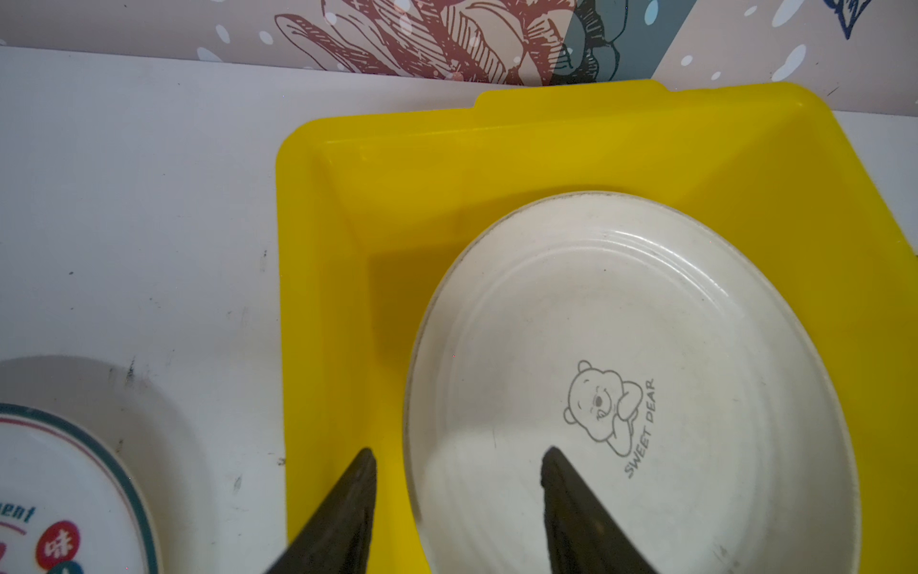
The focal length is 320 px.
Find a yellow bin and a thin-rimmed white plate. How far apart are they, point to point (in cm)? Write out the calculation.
Yellow bin: pixel (393, 186), depth ≈ 15.2 cm
Thin-rimmed white plate: pixel (610, 339), depth ≈ 17.1 cm
Offset in the image plane ≈ 13.2 cm
Depth offset = 17.1 − 15.2 = 1.9 cm
Total distance = √(offset in the image plane² + depth offset²) = √(13.2² + 1.9²) = 13.3 cm
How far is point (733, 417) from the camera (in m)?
0.162
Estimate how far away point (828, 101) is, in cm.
30.2
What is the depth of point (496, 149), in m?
0.142
